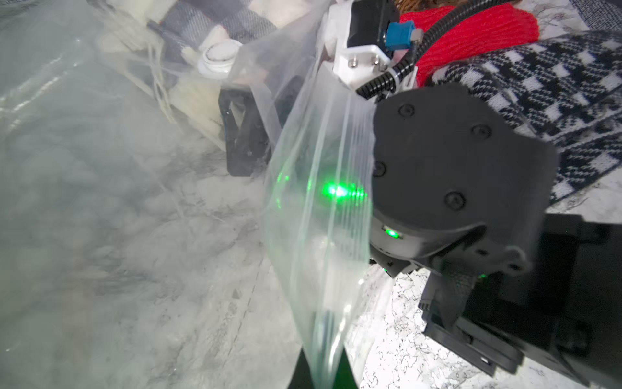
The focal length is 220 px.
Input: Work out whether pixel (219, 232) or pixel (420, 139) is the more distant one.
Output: pixel (219, 232)
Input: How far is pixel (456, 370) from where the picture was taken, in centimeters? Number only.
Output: 23.5
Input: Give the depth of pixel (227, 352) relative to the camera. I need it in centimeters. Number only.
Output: 21.9
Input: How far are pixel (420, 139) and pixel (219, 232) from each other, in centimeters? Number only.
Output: 22.6
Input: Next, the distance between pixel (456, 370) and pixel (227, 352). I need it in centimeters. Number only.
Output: 24.4
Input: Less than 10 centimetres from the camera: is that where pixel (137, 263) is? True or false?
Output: False.
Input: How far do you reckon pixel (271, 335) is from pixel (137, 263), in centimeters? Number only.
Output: 15.9
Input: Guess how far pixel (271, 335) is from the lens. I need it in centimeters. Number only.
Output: 22.5
